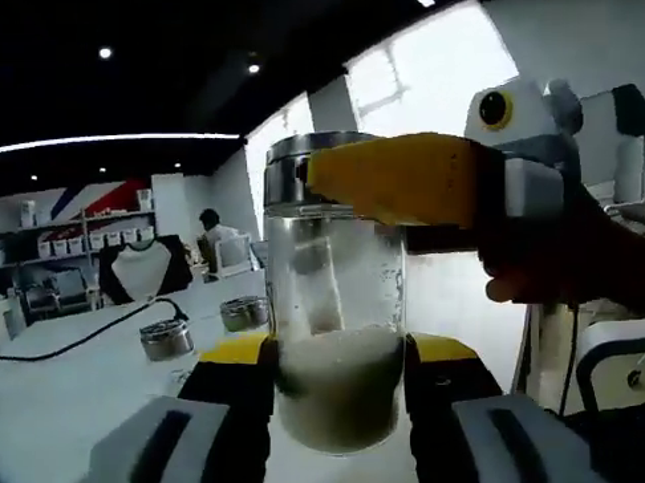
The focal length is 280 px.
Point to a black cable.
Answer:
[67, 348]

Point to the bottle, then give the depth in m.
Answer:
(336, 295), 0.087 m

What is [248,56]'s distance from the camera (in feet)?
8.339

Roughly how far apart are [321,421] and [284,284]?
54mm

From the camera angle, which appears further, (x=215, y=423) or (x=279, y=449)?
(x=279, y=449)

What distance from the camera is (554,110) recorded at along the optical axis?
103mm

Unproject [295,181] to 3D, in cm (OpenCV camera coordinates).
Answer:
(-0.9, -1.9, 8.8)

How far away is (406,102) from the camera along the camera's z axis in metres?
2.316

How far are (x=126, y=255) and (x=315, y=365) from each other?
52.39 inches

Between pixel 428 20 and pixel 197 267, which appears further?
pixel 197 267

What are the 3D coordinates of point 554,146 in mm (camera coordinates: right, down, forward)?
(122, -47, 103)

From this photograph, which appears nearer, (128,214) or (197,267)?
(197,267)

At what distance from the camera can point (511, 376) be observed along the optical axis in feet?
0.510

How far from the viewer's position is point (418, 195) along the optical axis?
6.6 centimetres

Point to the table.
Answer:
(67, 381)

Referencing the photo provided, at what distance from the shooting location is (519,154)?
118 mm

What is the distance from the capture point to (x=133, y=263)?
3.481 ft

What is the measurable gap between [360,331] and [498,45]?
2.621 m

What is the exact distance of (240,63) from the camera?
2627mm

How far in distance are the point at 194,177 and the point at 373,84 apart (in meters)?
4.028
